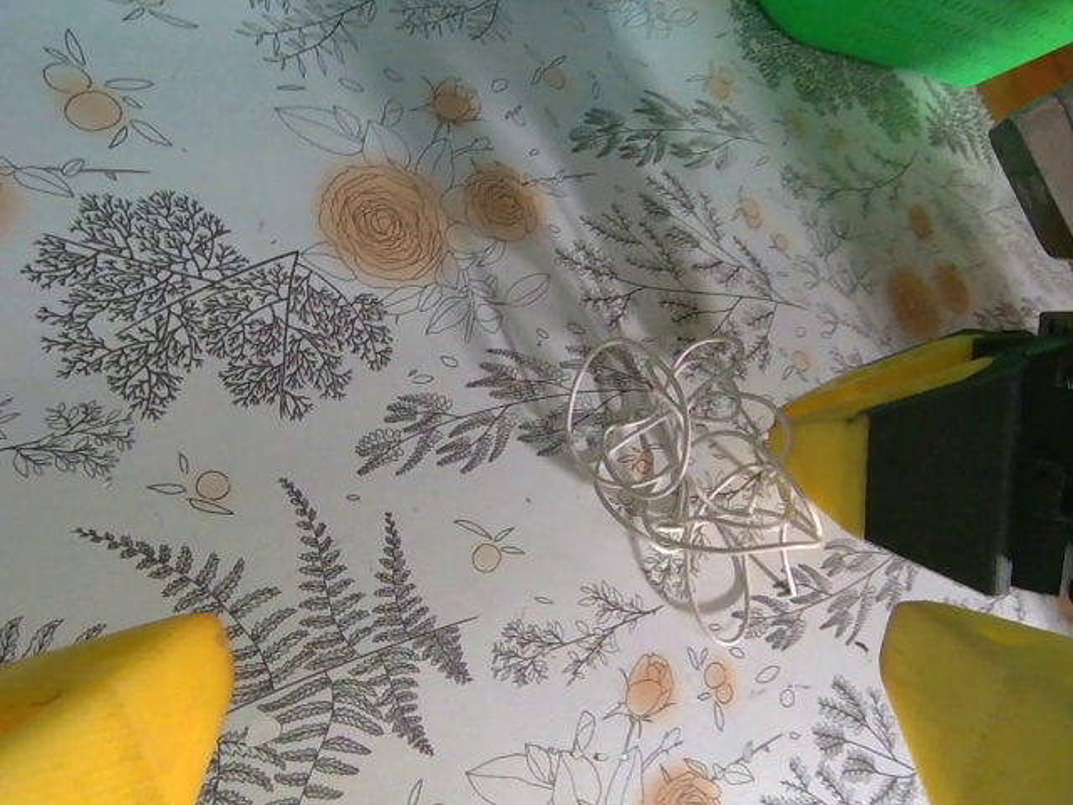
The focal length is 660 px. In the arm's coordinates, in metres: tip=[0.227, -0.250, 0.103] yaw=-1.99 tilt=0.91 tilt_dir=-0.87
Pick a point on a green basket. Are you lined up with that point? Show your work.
Green basket: at (963, 42)
Going straight down, the gripper lands at: (389, 641)
Offset right in the image ≈ 0.267 m
Offset up in the image ≈ 0.286 m
Image right, in the arm's axes = (cos(yaw), sin(yaw)) = (cos(-1.99), sin(-1.99)) = (-0.407, -0.913)
Image up, in the arm's axes = (-sin(yaw), cos(yaw)) = (0.913, -0.407)
Move = offset right × image right + offset up × image up = 0.267 × (-0.407, -0.913) + 0.286 × (0.913, -0.407) = (0.152, -0.360) m
Target = tip + move = (0.227, -0.250) + (0.152, -0.360) = (0.379, -0.610) m
Length of the move = √(0.152² + (-0.360)²) = 0.391 m
Lined up (within 0.02 m)? 0.391 ≥ 0.02, so no
